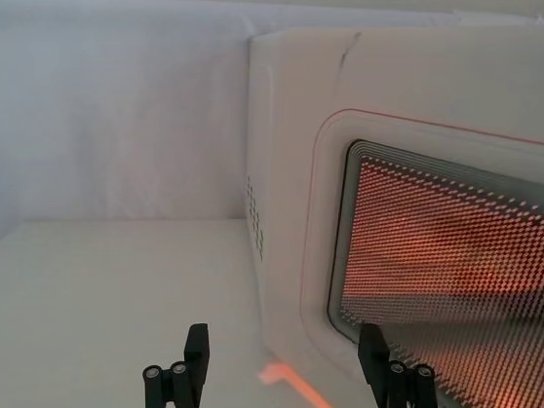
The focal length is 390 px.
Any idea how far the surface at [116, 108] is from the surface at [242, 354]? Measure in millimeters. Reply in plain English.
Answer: The surface at [116, 108] and the surface at [242, 354] sit about 351 mm from each other.
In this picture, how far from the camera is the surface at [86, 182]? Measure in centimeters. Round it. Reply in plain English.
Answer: The surface at [86, 182] appears at a camera distance of 53 cm.
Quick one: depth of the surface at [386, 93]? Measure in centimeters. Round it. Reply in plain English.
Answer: Looking through the camera, the surface at [386, 93] is about 21 cm away.
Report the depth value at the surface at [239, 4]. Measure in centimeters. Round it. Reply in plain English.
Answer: The surface at [239, 4] has a depth from the camera of 48 cm.
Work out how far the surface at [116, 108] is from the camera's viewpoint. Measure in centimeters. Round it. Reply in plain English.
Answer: The distance between the lens and the surface at [116, 108] is 50 cm.
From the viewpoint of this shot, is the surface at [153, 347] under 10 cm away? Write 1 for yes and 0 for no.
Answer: 0
